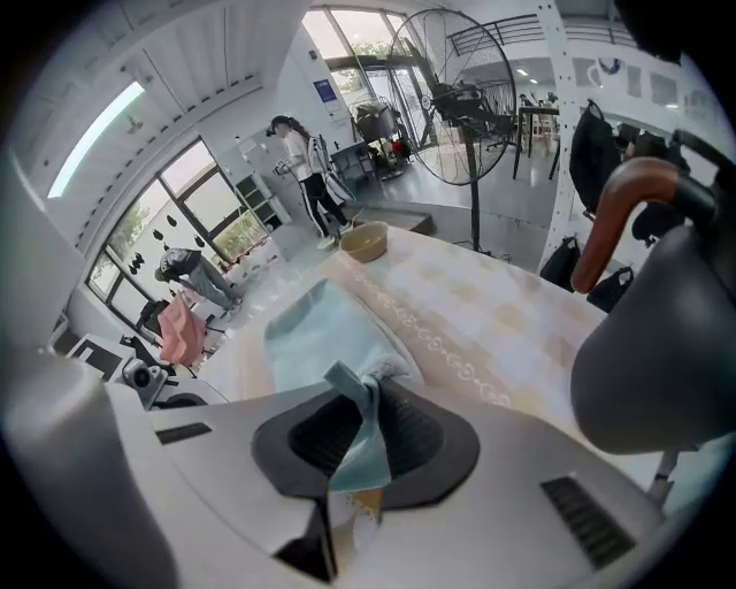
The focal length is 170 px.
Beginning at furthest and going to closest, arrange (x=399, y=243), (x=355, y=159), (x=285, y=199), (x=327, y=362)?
(x=355, y=159)
(x=285, y=199)
(x=399, y=243)
(x=327, y=362)

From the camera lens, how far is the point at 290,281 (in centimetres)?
222.8

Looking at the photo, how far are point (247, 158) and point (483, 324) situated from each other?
118.37 inches

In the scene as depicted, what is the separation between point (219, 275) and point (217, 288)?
8.06 inches

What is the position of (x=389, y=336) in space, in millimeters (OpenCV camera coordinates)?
(22, 54, 210)

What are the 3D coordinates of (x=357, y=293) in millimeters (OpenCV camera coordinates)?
(-28, 2, 329)

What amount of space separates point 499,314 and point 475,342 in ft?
0.171

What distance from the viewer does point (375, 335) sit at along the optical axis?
8.27 inches

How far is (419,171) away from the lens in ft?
8.011

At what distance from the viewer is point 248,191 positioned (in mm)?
1938

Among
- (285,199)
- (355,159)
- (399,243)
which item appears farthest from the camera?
(355,159)

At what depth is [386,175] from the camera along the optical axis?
9.268ft

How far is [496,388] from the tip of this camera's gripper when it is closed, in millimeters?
153

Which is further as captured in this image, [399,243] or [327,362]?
[399,243]

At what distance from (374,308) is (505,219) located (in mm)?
1306

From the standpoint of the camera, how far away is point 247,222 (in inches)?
98.53

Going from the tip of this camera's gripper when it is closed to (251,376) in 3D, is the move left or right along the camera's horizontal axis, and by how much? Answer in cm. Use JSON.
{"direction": "left", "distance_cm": 22.6}

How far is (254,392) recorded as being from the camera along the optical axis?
24.8cm

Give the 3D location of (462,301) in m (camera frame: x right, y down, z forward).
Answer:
(0.130, 0.013, 0.232)

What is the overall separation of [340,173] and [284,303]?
10.346 ft

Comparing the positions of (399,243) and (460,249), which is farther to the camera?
(399,243)

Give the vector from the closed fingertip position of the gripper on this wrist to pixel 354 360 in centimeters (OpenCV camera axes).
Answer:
(-1.3, 2.8, 9.1)

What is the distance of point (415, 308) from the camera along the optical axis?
25.7cm

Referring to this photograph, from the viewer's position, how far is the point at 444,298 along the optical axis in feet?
0.816

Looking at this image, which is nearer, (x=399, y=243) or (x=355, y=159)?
(x=399, y=243)

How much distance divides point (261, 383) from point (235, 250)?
3.378 metres

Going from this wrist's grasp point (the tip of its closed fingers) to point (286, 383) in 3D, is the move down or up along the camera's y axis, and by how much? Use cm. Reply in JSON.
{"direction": "down", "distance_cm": 7.4}
